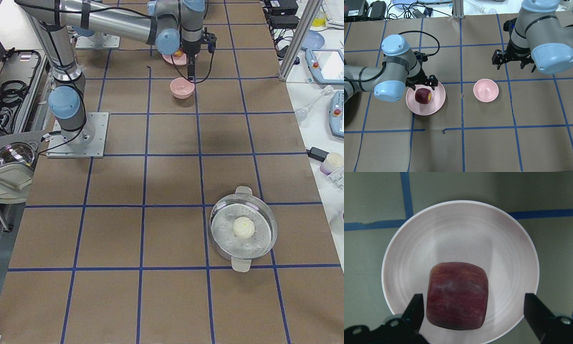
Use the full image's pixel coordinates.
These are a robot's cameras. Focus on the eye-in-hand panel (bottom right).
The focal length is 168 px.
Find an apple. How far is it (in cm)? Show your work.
Position in the image: (456, 301)
Endpoints: (454, 330), (461, 262)
Apparent span = √((461 - 454)² + (330 - 262)²) = 68 px
True span ≈ 7.0 cm
Depth = focal length × true span / apparent span = 168 × 7.0 / 68 = 17.3 cm
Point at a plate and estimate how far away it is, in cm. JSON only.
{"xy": [462, 233], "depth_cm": 21.3}
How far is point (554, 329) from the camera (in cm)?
9.2
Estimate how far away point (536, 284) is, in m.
0.21
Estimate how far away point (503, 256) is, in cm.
22.3
